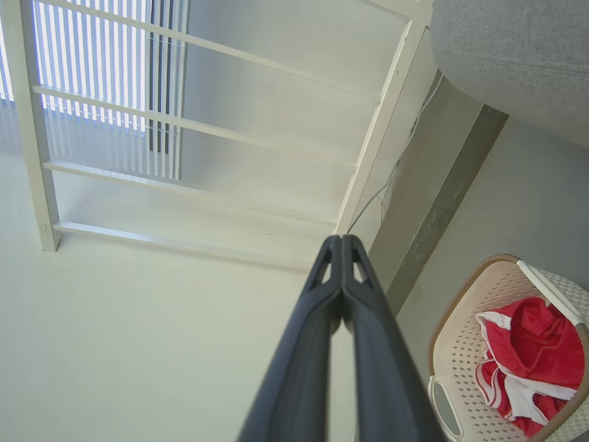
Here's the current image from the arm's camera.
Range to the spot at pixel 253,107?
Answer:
93.8 cm
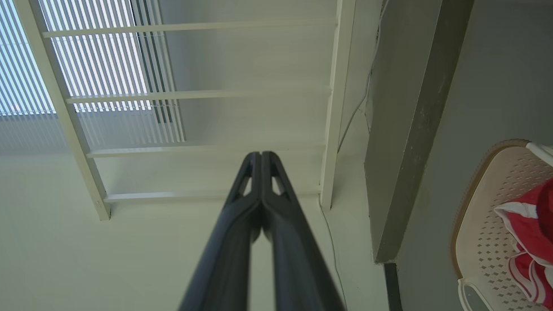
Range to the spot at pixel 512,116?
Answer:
53.5 cm
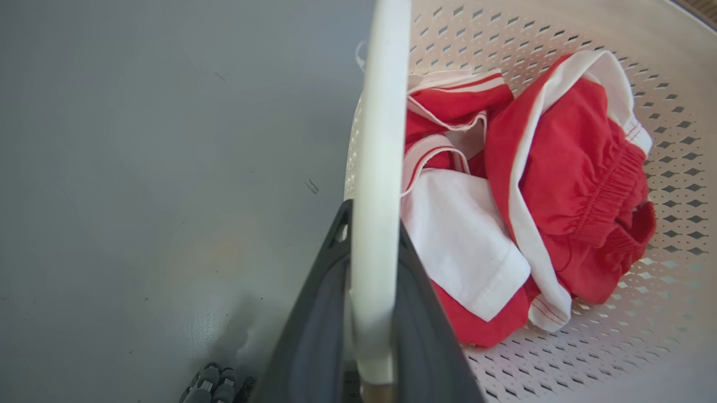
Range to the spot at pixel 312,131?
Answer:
39.6 cm
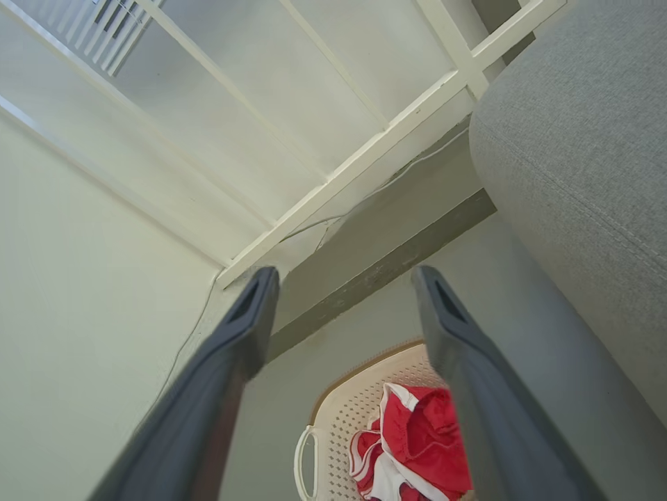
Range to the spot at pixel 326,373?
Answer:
81.4 cm
